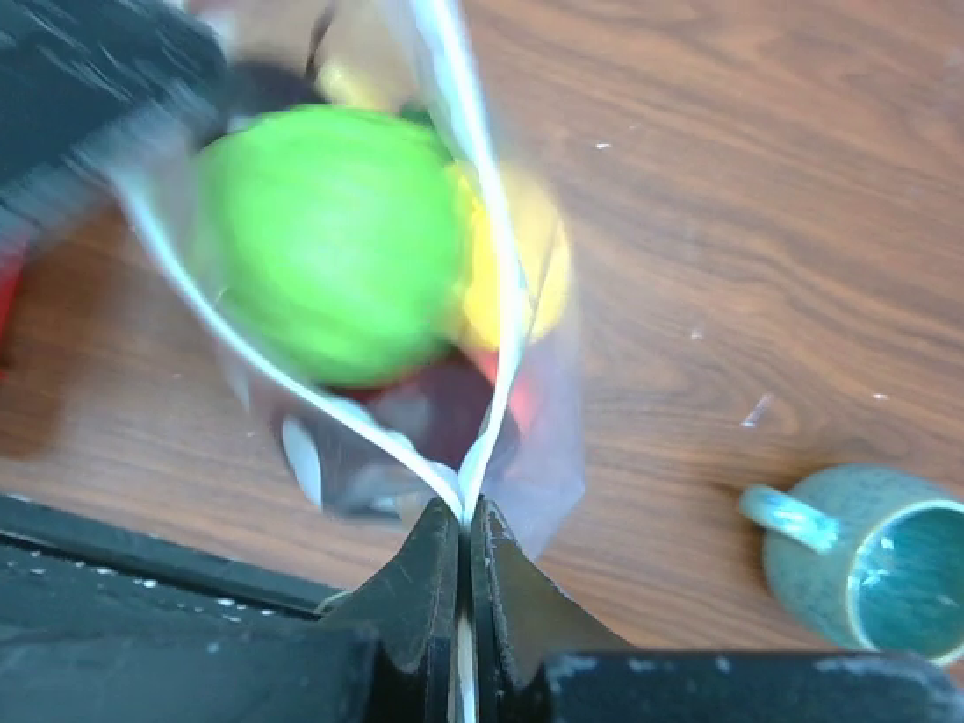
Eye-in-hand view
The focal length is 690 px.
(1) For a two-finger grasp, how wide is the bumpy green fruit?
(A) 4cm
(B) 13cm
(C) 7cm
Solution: C
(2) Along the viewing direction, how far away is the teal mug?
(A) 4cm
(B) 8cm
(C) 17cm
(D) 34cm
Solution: D
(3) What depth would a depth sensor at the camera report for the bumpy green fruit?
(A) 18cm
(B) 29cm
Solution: A
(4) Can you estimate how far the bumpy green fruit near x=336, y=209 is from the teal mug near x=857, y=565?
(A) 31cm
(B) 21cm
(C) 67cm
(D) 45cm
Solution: A
